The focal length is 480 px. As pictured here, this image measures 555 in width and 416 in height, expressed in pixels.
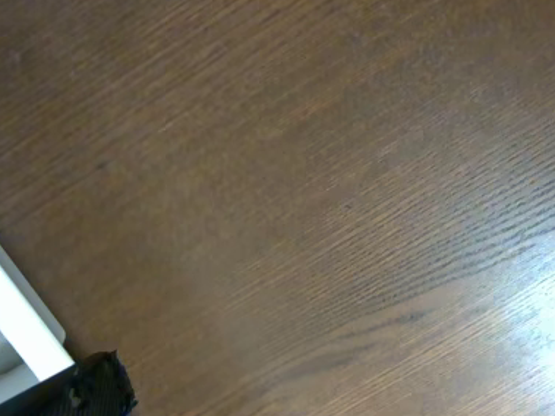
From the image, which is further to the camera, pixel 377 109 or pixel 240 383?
pixel 240 383

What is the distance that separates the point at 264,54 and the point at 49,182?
13.3 cm

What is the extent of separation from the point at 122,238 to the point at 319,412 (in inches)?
6.13

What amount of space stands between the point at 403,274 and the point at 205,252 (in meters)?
0.11

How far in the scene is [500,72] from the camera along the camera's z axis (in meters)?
0.24

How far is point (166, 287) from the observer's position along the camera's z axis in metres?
0.28

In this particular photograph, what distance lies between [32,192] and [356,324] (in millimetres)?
192

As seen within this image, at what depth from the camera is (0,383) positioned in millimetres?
287

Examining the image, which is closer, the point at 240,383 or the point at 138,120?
the point at 138,120

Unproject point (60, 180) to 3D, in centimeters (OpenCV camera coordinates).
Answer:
(-11.4, -1.5, 27.2)

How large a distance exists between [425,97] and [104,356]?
0.21m

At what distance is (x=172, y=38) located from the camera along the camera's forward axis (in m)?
0.25

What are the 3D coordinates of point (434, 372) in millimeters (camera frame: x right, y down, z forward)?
(96, 101, 280)

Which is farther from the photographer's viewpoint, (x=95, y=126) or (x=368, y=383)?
(x=368, y=383)

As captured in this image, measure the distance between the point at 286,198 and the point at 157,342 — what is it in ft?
0.37

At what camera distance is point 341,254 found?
0.27 m

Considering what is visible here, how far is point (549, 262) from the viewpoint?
0.853 feet

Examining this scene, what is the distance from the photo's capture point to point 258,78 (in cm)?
25.3

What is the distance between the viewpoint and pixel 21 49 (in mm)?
259

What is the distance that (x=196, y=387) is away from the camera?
293 millimetres

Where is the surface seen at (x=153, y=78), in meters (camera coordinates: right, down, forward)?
(-0.063, -0.067, 0.257)
